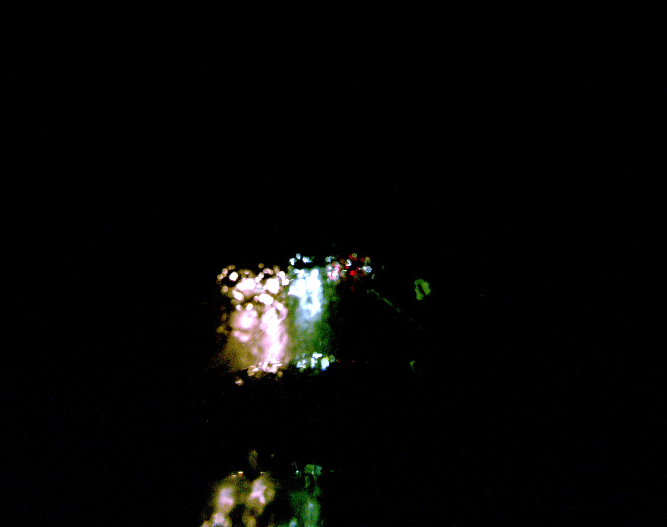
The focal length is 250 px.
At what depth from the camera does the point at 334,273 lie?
24564 millimetres

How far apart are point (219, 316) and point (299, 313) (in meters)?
2.33

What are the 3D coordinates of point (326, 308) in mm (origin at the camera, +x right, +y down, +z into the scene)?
(-408, 1593, 8682)

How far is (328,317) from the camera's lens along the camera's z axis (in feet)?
23.8

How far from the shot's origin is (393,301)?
9.37 metres

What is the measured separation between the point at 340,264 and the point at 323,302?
48.3ft

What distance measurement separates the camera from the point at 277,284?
454 inches

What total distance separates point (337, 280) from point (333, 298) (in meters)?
13.5

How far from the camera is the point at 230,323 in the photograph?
6541 mm

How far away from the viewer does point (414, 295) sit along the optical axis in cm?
828

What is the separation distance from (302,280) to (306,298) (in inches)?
696

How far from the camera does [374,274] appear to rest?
95.2 ft

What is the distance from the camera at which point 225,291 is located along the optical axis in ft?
49.5

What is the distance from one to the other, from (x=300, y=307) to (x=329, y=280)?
15540 millimetres

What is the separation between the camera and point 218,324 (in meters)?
6.31

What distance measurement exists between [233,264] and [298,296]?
90.1ft

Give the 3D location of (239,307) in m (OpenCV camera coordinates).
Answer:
(-3.56, 1.61, 9.03)

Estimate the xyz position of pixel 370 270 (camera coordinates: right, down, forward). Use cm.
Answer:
(430, 108, 3321)
